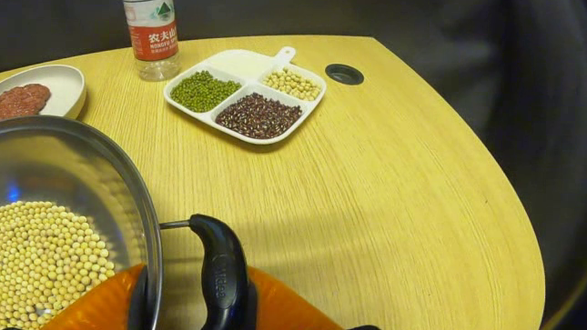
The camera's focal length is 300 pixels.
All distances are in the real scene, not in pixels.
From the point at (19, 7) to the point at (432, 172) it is 655mm.
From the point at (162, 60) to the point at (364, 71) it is 287mm.
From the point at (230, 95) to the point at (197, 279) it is 214mm.
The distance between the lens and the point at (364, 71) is 411mm.
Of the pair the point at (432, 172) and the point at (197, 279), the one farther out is the point at (432, 172).
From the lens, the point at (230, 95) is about 302mm away.
